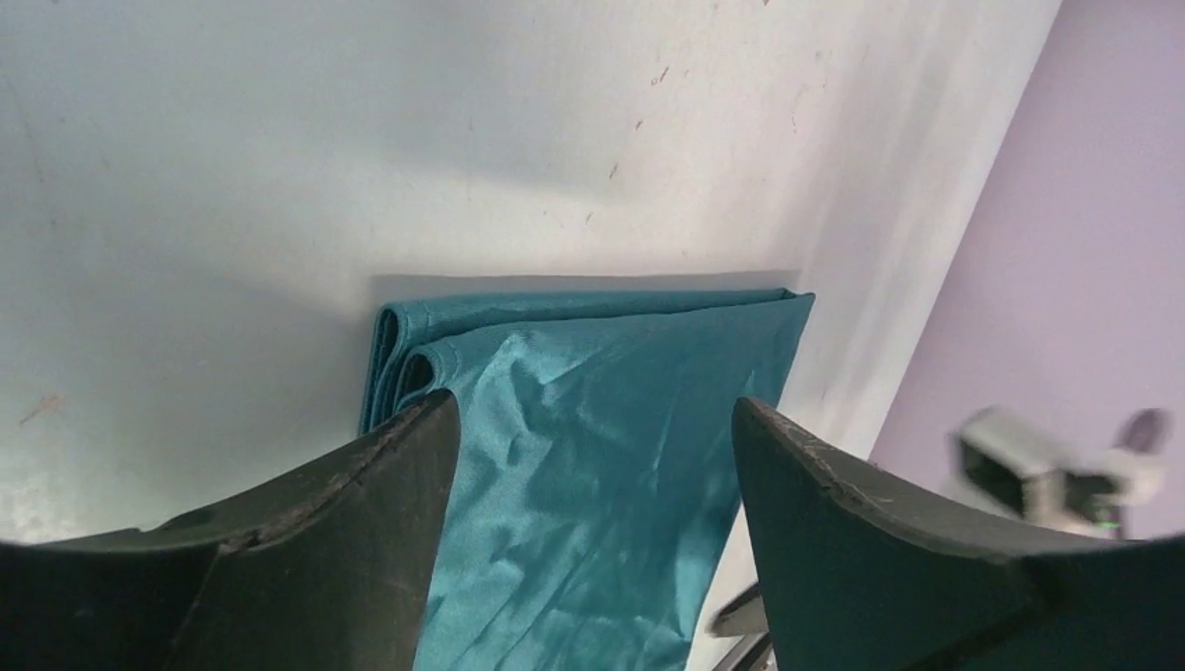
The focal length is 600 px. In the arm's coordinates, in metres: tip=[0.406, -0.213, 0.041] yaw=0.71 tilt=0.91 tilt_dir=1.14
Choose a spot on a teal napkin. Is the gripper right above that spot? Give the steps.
Teal napkin: at (598, 380)
Going straight down, the gripper lands at: (523, 374)
Offset right in the image ≈ 0.033 m
Offset up in the image ≈ -0.020 m
Image right, in the arm's axes = (cos(yaw), sin(yaw)) = (cos(0.71), sin(0.71)) = (0.758, 0.652)
Image up, in the arm's axes = (-sin(yaw), cos(yaw)) = (-0.652, 0.758)
Move = offset right × image right + offset up × image up = 0.033 × (0.758, 0.652) + (-0.020) × (-0.652, 0.758) = (0.038, 0.006) m
Goal = tip + move = (0.406, -0.213) + (0.038, 0.006) = (0.444, -0.207) m
Distance to move = √(0.038² + 0.006²) = 0.038 m
Lined up (within 0.02 m)? 0.038 ≥ 0.02, so no
